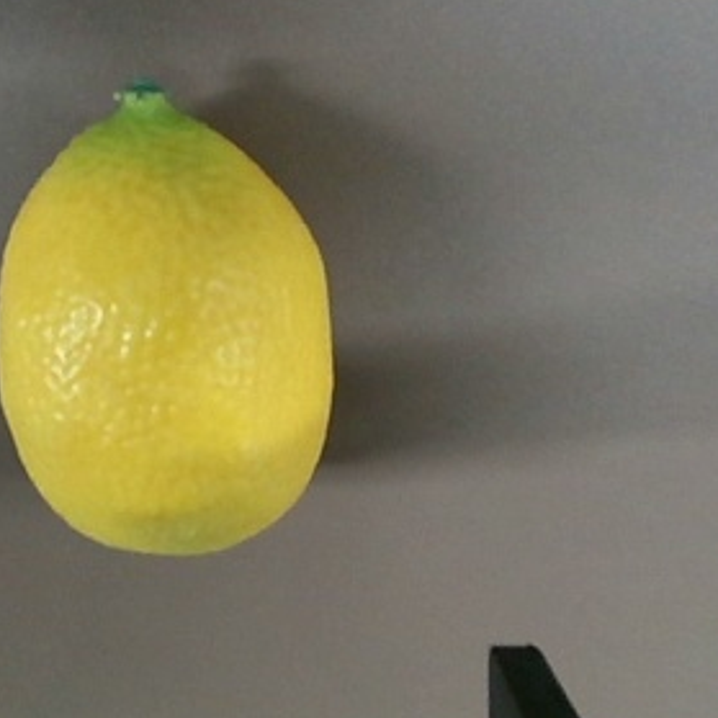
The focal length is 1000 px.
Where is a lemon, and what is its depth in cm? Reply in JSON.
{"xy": [163, 315], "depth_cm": 16.2}
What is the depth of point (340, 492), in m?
0.244
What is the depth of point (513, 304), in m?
0.218
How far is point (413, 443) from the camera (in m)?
0.236
